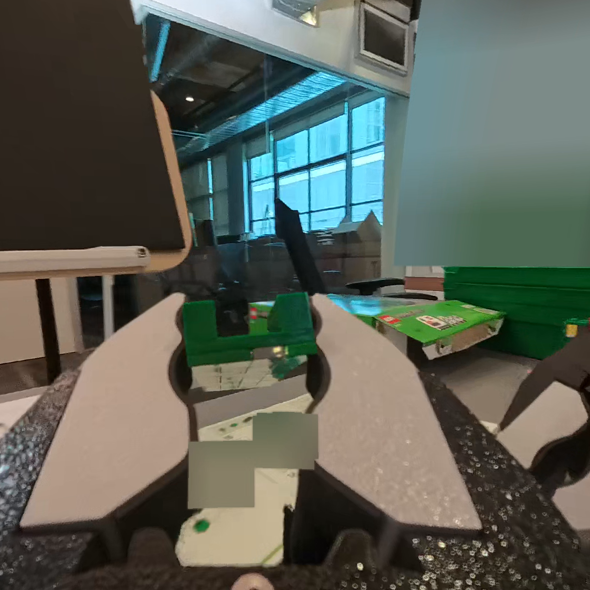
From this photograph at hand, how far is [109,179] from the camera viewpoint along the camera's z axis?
407 mm

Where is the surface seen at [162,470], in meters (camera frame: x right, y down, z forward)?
(-0.024, 0.031, 0.065)

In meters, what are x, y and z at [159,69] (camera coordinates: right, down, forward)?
(-1.411, -2.273, 4.083)

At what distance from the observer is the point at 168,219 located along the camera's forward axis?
44.1 cm

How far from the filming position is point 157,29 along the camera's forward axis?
342.4cm

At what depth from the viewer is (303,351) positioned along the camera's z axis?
0.099 metres

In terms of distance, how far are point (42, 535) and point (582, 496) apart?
22.7 centimetres

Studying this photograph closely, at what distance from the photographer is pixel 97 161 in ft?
1.320

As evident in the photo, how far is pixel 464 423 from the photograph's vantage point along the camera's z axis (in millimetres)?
83

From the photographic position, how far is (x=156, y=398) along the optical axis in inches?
3.16

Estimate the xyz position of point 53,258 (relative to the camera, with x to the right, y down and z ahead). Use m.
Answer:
(-0.222, -0.032, 0.339)

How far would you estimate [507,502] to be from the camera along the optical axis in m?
0.067

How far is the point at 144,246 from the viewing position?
413 millimetres

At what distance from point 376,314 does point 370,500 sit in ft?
1.534
